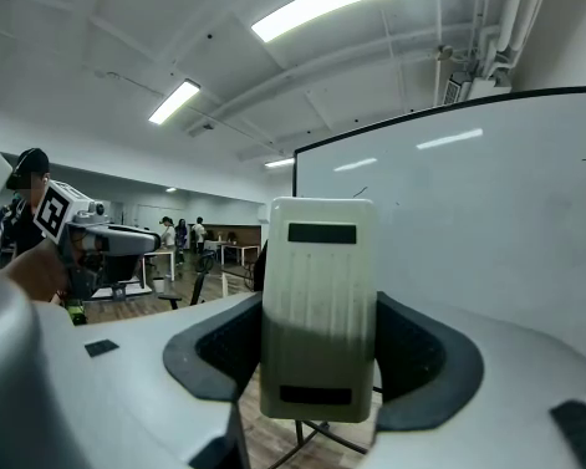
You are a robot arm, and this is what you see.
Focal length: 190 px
How far is it from point <383, 275> over to point <396, 110>? I need it in centimetres. Just the number.
367
Measure how far point <334, 118> and point <444, 70> are from each other. I need it in centimetres. Just the number.
228
Is point <383, 275> more than 30 cm from where the picture was taken? (Y/N)
Y
What's the camera's distance to point <317, 212>? I need it in centimetres. Just the number.
9
Would you say point <334, 360> lies more than 20 cm from where the camera is? (Y/N)
N
Am I right that point <334, 118> is closer to the camera than point <183, 188>, or not? (Y/N)
Y
Estimate the distance that separates point <183, 188> and point <317, 212>. I need it in centimetres. Just the number.
497
If I'm looking through this camera, how far away is point <444, 70>? I need it in centimetres. Just the number.
129
